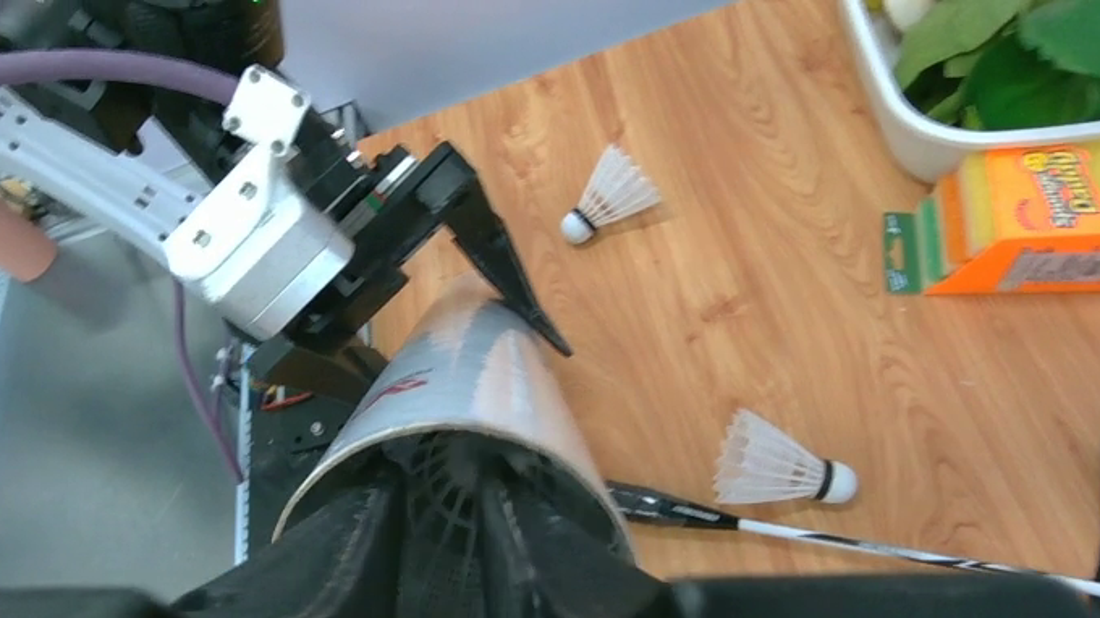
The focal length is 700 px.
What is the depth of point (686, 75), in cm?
63.4
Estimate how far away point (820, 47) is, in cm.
59.7
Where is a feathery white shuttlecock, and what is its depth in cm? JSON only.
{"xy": [780, 461], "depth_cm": 42.4}
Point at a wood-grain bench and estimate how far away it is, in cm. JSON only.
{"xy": [740, 324], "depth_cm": 51.3}
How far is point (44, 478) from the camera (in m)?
0.679
